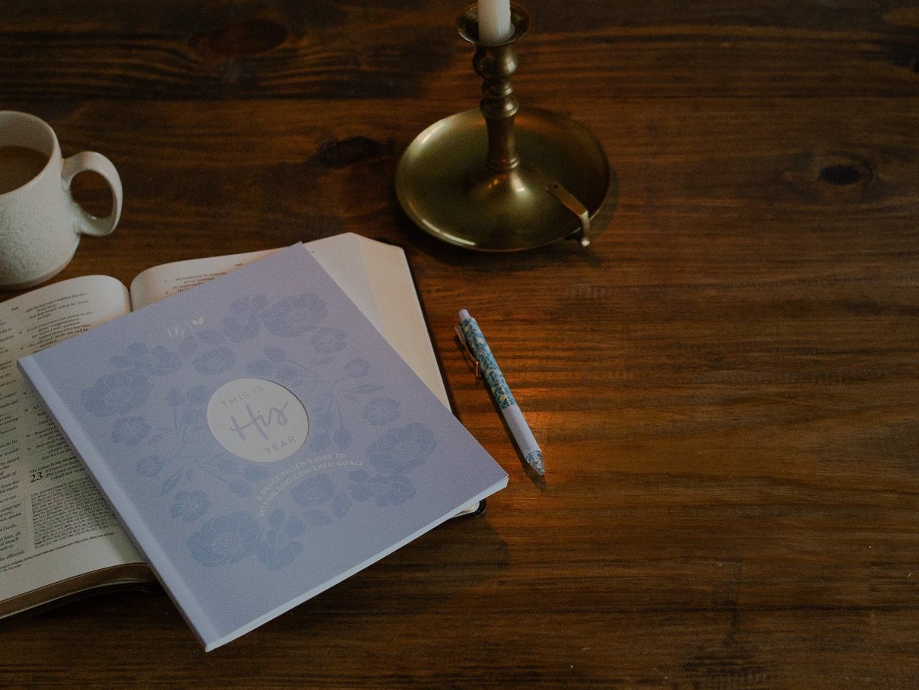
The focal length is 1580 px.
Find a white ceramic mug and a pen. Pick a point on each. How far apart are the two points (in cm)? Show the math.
White ceramic mug: pixel (17, 214), depth ≈ 95.5 cm
Pen: pixel (499, 391), depth ≈ 95.0 cm
Difference across the image ≈ 31.1 cm
Depth difference = 95.5 - 95.0 = 0.5 cm
Straight-line distance = √(difference across the image² + depth difference²) = √(31.1² + 0.5²) = 31.1 cm
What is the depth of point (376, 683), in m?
0.846
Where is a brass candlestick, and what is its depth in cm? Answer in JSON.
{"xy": [506, 164], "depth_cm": 105.4}
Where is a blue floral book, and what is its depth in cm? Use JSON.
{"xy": [260, 440], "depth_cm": 89.5}
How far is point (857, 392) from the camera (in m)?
0.972
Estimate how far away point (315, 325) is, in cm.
94.9
